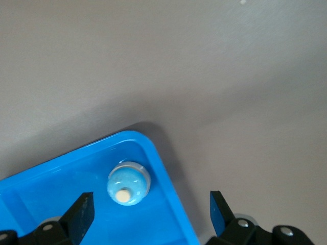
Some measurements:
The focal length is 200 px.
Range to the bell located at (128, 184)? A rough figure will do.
about 28 centimeters

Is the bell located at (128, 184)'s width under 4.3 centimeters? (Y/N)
N

